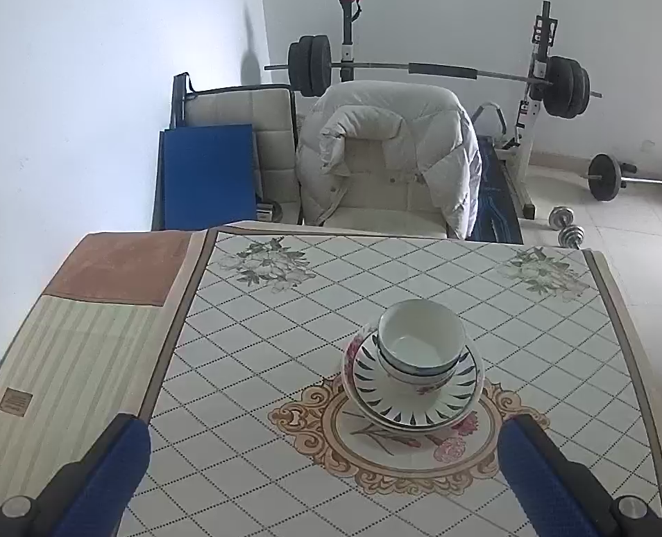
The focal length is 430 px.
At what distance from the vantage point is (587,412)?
54.0 cm

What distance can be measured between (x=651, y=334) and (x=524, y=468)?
1.941 metres

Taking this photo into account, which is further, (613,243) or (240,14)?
(613,243)

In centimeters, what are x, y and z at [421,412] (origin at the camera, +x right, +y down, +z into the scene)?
(12.3, 19.3, 54.2)

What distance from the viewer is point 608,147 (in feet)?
7.456

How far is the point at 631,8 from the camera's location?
1.637m

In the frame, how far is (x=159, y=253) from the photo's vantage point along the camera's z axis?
83.9 centimetres

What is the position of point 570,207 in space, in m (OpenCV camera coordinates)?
(1.351, -0.360, 2.119)

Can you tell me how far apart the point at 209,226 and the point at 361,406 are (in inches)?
34.54

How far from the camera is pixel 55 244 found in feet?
2.640

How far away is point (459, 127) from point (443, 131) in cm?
5.2

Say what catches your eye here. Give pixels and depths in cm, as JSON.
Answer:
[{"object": "round ornamental medallion", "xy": [388, 456], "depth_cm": 52.4}, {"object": "table", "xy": [388, 514], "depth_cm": 46.4}]

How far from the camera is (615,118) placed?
2.130m

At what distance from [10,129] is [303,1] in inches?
74.03

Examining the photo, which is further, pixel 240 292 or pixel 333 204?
pixel 333 204

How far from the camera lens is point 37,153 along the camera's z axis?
0.716 m

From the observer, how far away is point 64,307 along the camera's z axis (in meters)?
0.740

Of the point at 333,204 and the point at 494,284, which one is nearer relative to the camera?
the point at 494,284
